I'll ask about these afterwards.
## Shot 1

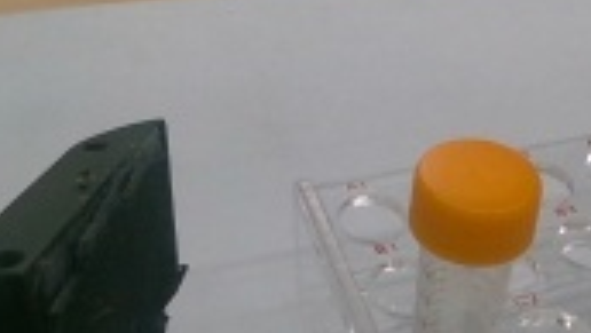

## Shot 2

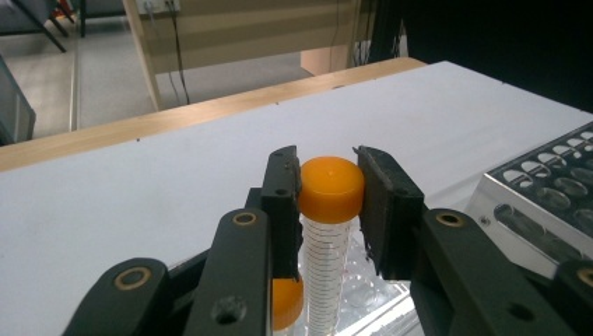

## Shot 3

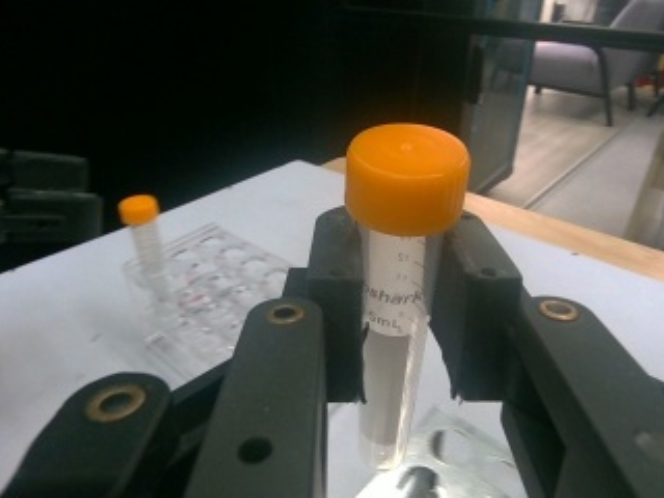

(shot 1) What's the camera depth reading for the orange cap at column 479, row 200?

Its depth is about 114 millimeters.

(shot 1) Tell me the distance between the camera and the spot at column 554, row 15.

It's roughly 410 millimeters from the lens.

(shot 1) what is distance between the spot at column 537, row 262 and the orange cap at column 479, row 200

It comes to 67 millimeters.

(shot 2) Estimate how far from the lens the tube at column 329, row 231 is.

Its depth is about 92 millimeters.

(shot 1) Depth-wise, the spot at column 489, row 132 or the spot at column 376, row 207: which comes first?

Looks like the spot at column 376, row 207.

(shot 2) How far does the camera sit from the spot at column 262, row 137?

It's 386 millimeters away.

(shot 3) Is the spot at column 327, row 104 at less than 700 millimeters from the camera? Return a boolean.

false

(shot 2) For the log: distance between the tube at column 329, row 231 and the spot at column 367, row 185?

19 millimeters

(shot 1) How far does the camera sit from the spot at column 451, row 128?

I'd estimate 330 millimeters.

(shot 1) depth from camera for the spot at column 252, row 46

About 390 millimeters.

